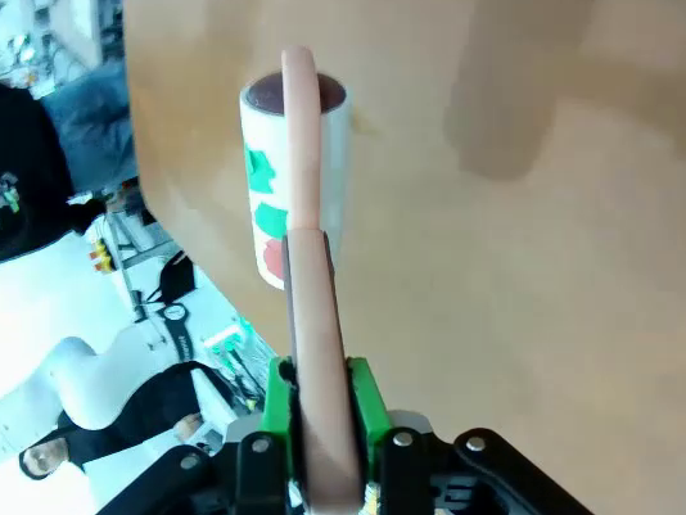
Prompt: what is distance of the point at (x=123, y=230) to the camera
Response: 2.144 meters

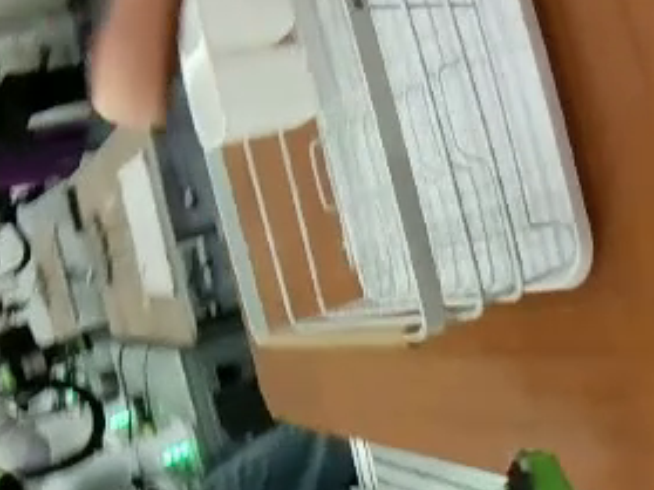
Prompt: what is distance of the point at (x=507, y=106) to the camera
Response: 0.568 meters

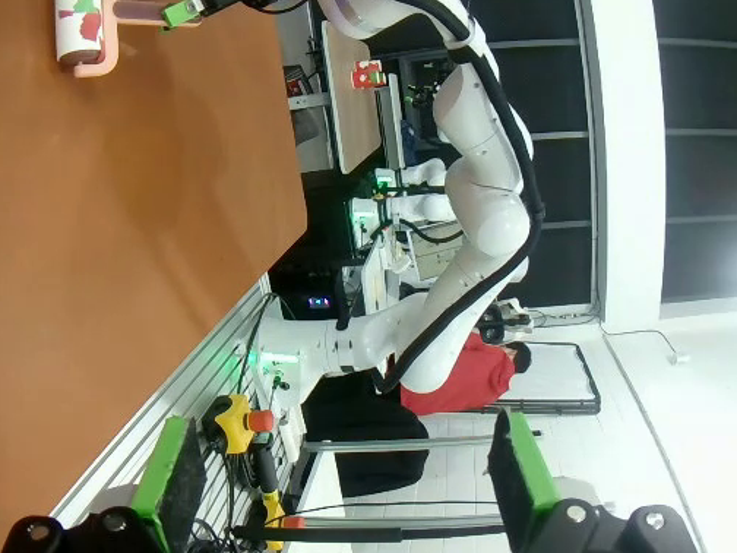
Prompt: what is distance of the point at (x=557, y=135) to the camera
Response: 3.646 meters

